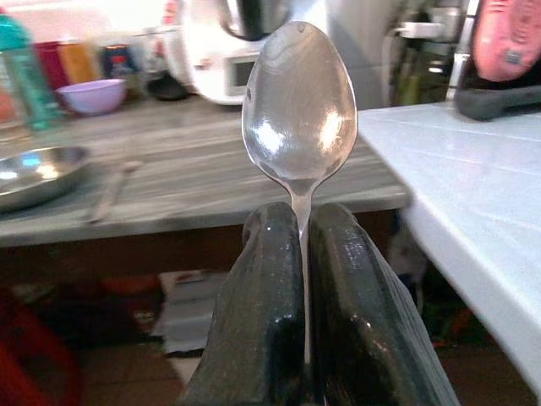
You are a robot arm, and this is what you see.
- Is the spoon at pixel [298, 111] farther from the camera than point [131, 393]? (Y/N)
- N
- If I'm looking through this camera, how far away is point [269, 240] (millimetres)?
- It's 74mm away.
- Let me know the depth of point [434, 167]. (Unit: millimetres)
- 361mm from the camera.
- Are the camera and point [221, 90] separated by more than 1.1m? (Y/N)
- N
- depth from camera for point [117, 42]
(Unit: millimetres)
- I'd estimate 842mm.
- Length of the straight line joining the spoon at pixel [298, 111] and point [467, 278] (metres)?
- About 0.198m apart.
